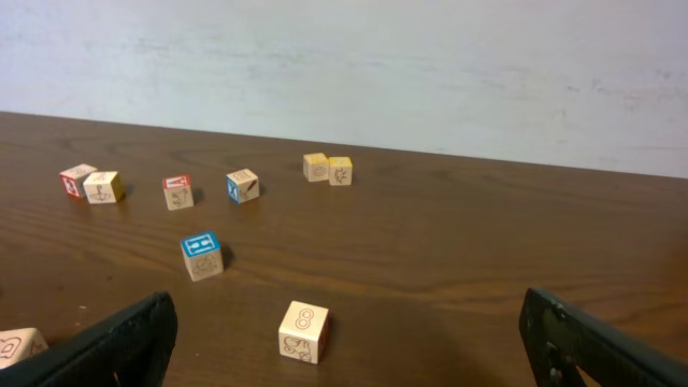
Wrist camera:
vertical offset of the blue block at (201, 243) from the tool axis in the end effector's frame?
down: 10.8 centimeters
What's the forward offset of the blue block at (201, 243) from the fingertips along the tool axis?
20.4 centimeters
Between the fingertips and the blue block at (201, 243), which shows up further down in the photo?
the fingertips
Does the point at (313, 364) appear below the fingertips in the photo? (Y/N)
Y
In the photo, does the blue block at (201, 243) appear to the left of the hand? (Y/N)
Y
